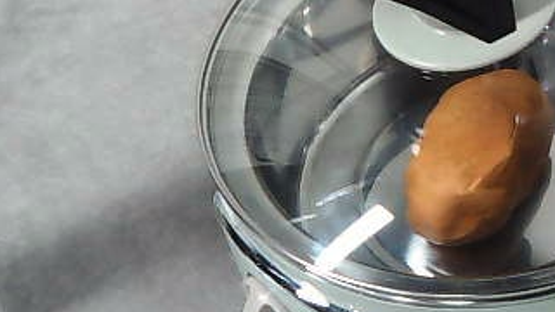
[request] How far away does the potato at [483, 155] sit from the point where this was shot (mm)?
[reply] It's 350 millimetres away.
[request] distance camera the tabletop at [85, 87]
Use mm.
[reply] The depth is 603 millimetres.
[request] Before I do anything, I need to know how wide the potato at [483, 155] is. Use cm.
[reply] roughly 6.4 centimetres
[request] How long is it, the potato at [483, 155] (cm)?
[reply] That's around 9.0 centimetres.
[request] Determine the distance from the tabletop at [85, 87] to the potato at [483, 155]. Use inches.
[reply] Just about 14.0 inches.
